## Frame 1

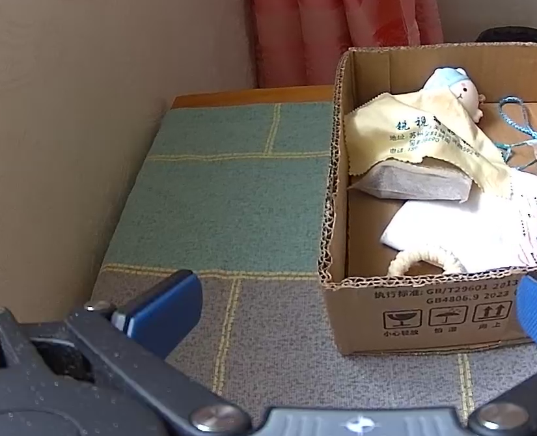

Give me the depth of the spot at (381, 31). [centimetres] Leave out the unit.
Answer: 80.2
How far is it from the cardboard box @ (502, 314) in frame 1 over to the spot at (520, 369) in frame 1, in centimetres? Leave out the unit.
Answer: 4.8
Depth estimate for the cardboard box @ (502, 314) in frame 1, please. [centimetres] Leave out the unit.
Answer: 23.2
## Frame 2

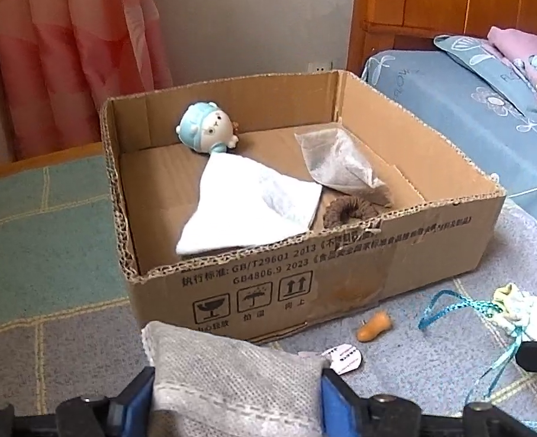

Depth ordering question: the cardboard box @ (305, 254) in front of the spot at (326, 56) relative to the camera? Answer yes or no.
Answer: Yes
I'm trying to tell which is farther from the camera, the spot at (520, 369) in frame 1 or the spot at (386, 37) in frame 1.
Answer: spot at (386, 37) in frame 1
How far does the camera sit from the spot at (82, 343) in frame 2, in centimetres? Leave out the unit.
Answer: 25.1
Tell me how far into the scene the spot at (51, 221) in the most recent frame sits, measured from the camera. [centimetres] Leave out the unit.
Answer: 34.2
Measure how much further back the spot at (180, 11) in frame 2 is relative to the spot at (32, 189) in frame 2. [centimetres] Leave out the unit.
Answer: 71.4
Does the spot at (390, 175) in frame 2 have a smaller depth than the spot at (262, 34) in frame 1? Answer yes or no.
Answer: Yes
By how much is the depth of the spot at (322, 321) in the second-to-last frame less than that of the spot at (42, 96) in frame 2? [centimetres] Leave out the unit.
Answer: 40.8
